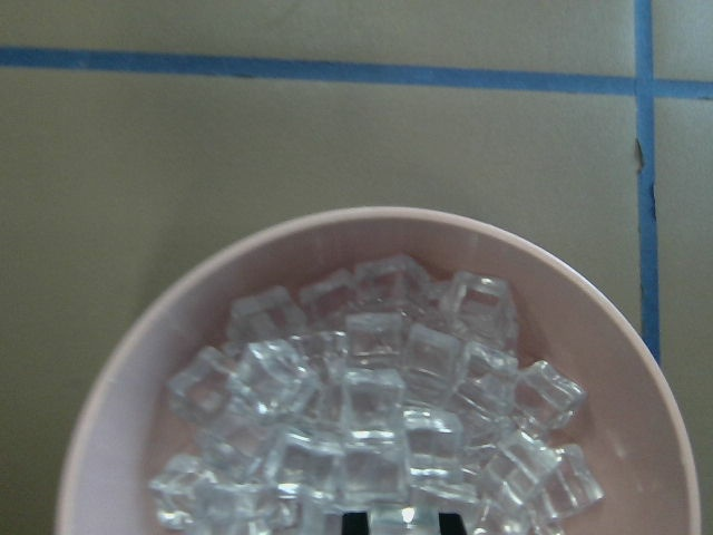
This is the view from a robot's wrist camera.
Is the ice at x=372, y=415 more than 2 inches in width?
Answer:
No
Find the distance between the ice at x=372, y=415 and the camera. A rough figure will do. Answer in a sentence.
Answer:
The depth is 8 inches.
